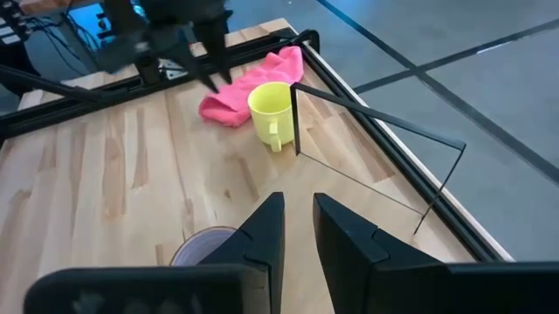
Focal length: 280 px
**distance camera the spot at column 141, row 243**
0.44 m

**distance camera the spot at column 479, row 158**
1.47 m

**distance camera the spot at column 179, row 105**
0.66 m

